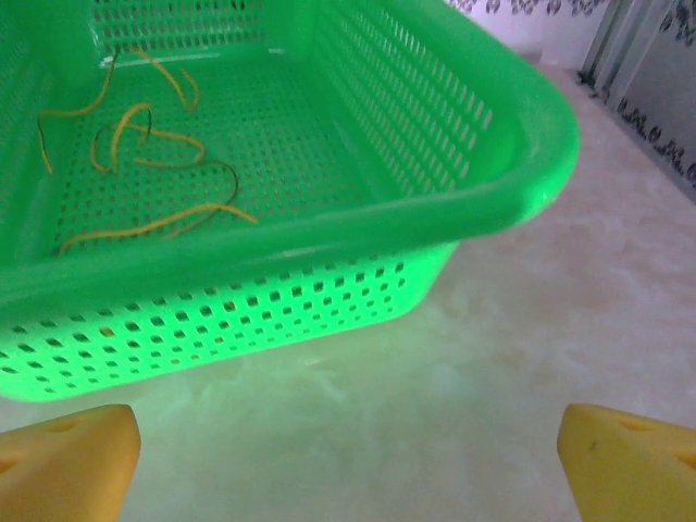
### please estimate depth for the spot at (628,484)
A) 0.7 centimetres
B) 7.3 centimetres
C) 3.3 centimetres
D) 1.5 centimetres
B) 7.3 centimetres

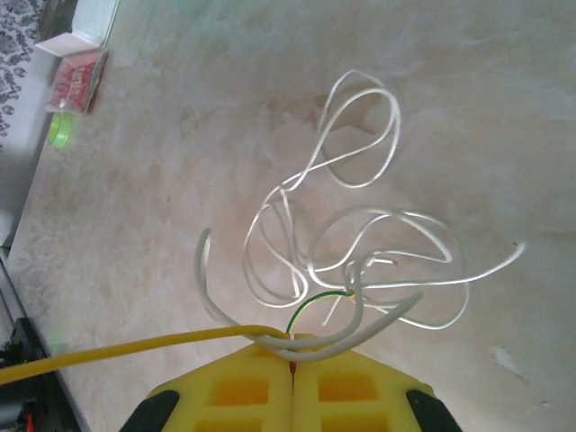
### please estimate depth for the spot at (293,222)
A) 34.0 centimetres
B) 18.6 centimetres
B) 18.6 centimetres

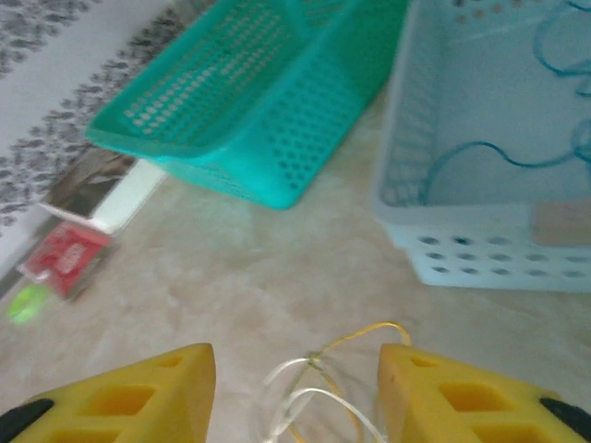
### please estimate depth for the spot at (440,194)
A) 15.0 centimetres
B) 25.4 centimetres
B) 25.4 centimetres

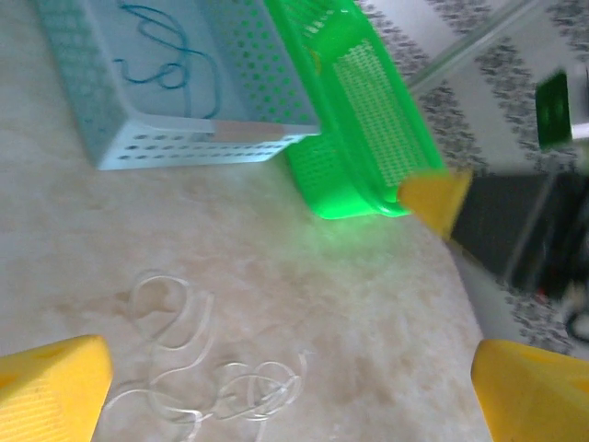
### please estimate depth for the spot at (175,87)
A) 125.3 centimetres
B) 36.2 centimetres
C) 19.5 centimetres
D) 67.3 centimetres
B) 36.2 centimetres

